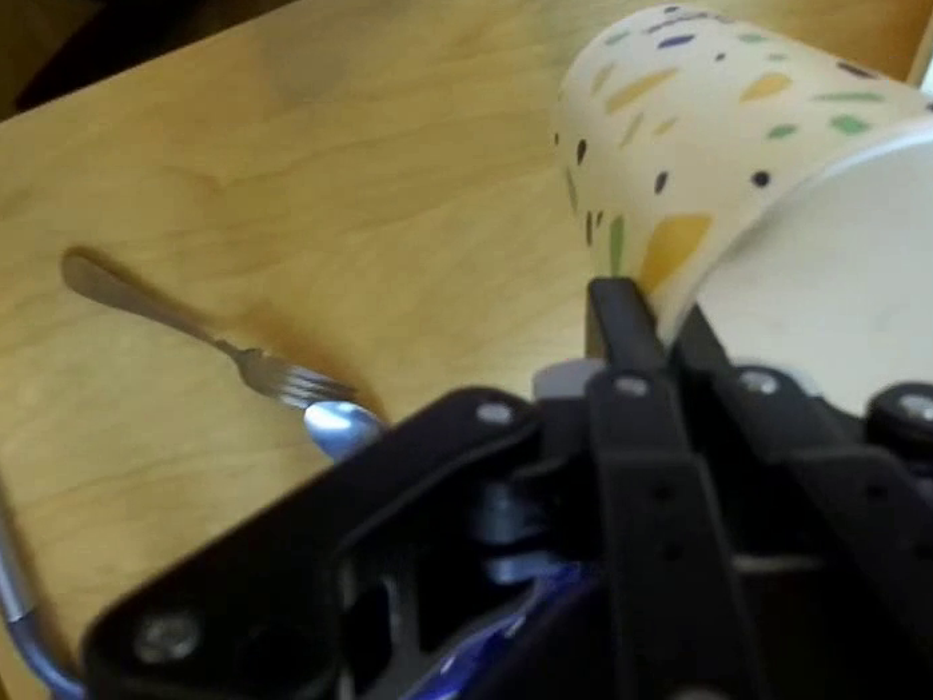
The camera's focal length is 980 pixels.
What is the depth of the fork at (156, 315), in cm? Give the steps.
Physical span: about 19.5 cm
Edges: (62, 268), (326, 400)
Span in pixels = sqrt((326 - 62)^2 + (400 - 268)^2) = 295 px
Distance from the camera = focal length * physical span / span in pixels = 980 * 19.5 / 295 = 64.8 cm
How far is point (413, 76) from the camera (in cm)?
59.2
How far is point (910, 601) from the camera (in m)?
0.082
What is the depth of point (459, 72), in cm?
58.7
